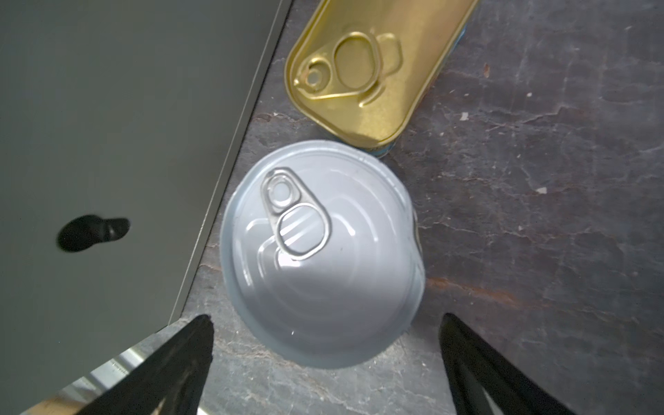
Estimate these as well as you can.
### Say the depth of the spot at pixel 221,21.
4.3 in

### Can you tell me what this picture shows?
Two pull-tab cans, one round and silver and the other rectangular and gold, sit on a dark, cracked-looking surface beside a gray panel, with black gripper fingers at the bottom edge.

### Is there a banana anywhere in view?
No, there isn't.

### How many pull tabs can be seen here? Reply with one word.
Two

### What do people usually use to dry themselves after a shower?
A towel

